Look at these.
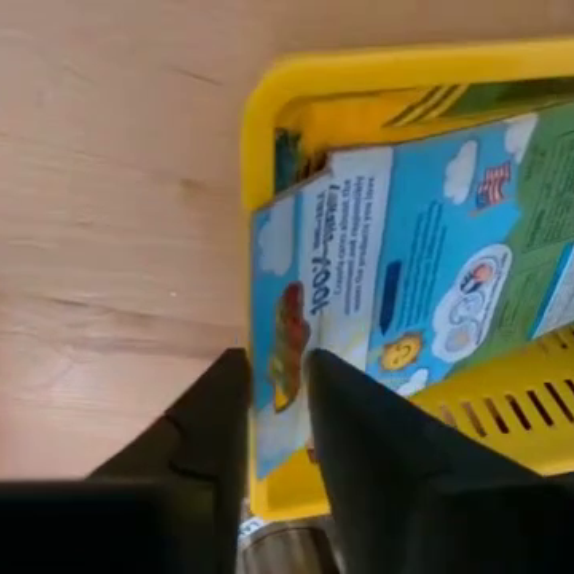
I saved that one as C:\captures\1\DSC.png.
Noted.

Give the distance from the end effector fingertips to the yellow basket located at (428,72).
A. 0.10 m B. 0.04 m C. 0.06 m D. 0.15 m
C

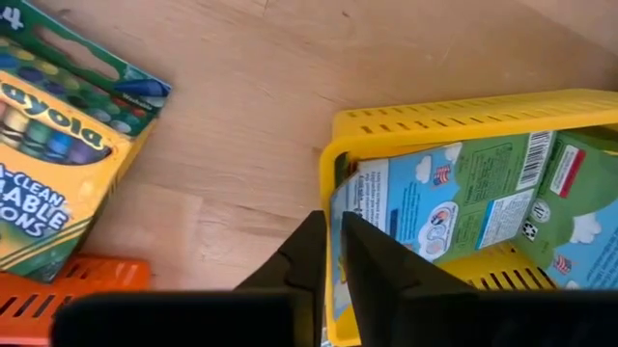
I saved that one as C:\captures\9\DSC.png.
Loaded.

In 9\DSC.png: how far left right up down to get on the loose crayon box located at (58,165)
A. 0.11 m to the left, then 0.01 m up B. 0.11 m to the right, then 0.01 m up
A

